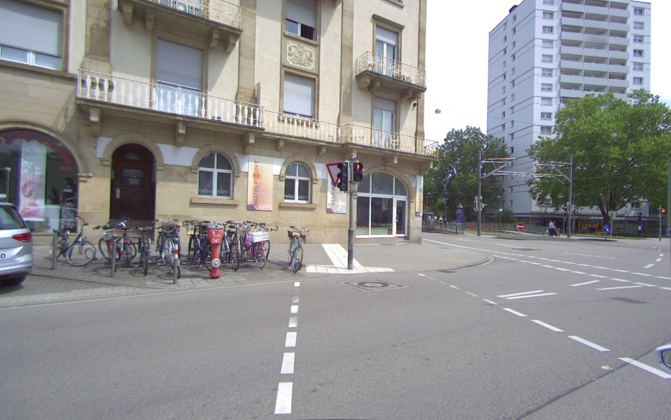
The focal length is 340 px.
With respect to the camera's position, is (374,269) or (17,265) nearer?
(17,265)

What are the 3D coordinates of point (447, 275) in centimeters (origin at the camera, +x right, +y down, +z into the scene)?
(296, 163, 930)

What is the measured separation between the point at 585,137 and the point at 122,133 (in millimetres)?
56510

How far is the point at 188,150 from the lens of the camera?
13133mm

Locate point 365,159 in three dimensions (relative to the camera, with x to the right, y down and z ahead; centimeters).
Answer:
(139, -261, 1767)

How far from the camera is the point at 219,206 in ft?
45.2

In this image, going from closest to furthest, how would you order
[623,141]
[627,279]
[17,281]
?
[17,281], [627,279], [623,141]

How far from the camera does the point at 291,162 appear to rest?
15699 mm

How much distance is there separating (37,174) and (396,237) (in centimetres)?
1554

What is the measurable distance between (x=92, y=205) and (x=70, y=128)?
2460 millimetres

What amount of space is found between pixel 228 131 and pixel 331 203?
18.4 feet

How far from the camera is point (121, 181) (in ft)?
47.3

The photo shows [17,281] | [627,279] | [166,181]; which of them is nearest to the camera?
[17,281]

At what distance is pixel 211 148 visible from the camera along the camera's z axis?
13.6 meters

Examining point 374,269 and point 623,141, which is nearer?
point 374,269

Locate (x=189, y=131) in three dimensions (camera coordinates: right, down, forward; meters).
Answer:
(-5.69, -2.98, 13.15)

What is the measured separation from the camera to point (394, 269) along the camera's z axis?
33.8 feet

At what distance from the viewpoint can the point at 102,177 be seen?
462 inches

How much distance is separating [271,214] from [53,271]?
8.15m

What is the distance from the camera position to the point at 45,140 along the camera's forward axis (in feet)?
36.3

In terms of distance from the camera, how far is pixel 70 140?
11.2m

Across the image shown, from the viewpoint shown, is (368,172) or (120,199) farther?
(368,172)

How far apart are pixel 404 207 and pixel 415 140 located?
3695 millimetres
